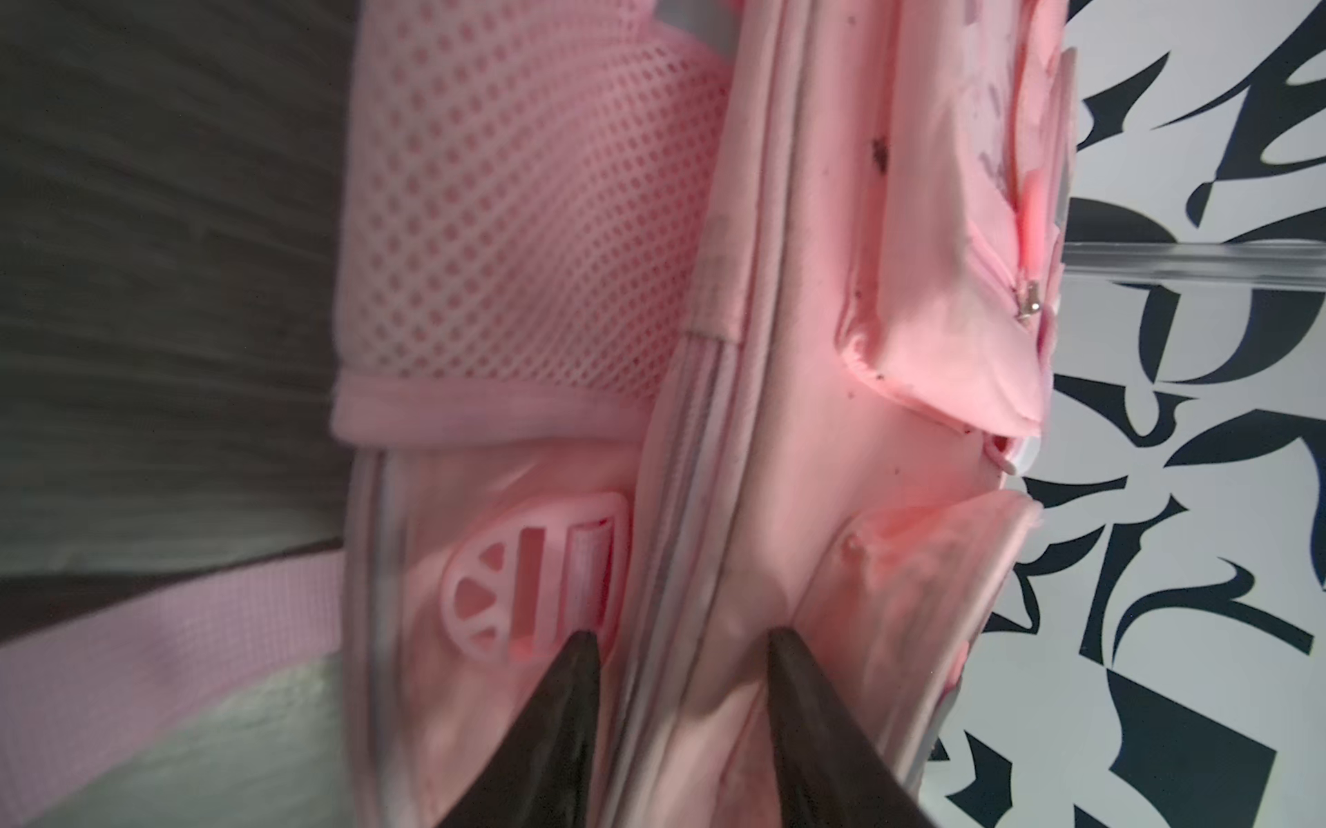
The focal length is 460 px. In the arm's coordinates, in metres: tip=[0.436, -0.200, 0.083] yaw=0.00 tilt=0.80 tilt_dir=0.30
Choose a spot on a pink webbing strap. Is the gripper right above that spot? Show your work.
Pink webbing strap: pixel (218, 651)
Spot straight below the gripper: (672, 665)
Offset right in the picture: about -0.065 m
Offset up in the picture: about 0.003 m
Picture right, in the arm's axes = (cos(yaw), sin(yaw)) = (cos(0.00), sin(0.00)) = (1.000, 0.000)
Picture up, in the arm's axes = (-sin(yaw), cos(yaw)) = (0.000, 1.000)
Move = offset right * picture right + offset up * picture up = -0.065 * (1.000, 0.000) + 0.003 * (0.000, 1.000) = (-0.065, 0.003) m
New position = tip + move = (0.436, -0.200) + (-0.065, 0.003) = (0.371, -0.197) m
Length of the move = sqrt((-0.065)^2 + 0.003^2) = 0.065 m
Lined up (within 0.02 m)? 0.065 >= 0.02, so no
